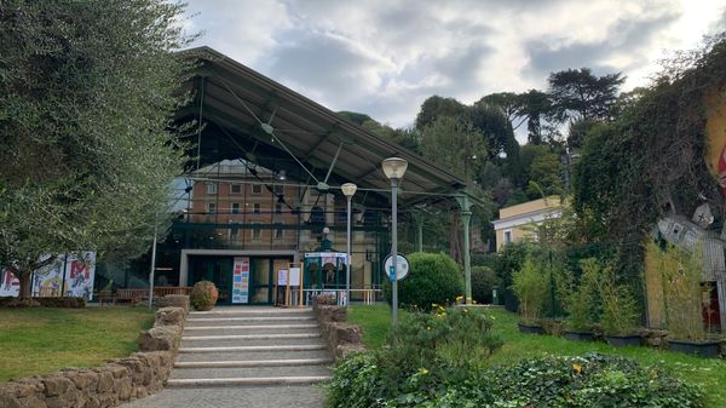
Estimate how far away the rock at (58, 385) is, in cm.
553.9
